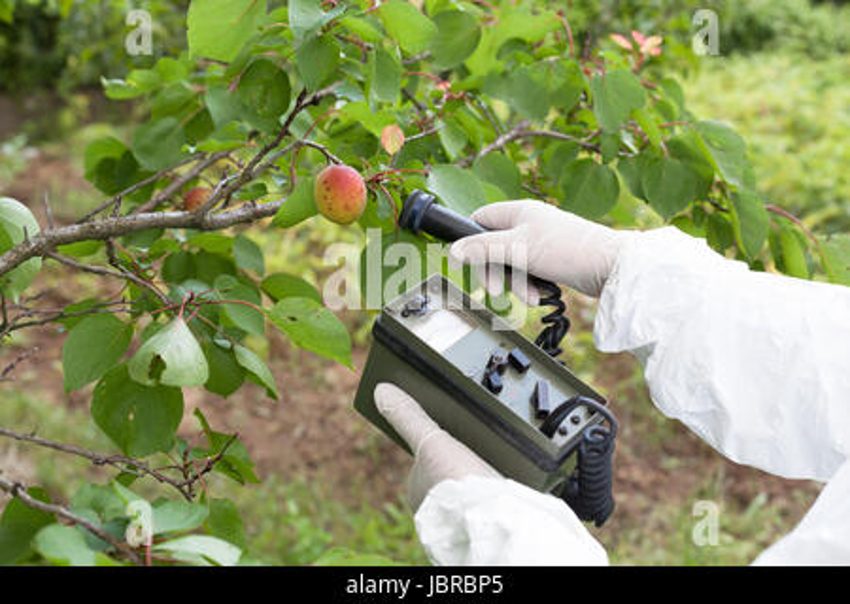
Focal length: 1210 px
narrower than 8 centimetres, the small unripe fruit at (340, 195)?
yes
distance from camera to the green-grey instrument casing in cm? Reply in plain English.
The depth is 90.4 centimetres.
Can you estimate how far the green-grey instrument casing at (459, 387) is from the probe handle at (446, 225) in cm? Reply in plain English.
The distance is about 14.2 centimetres.
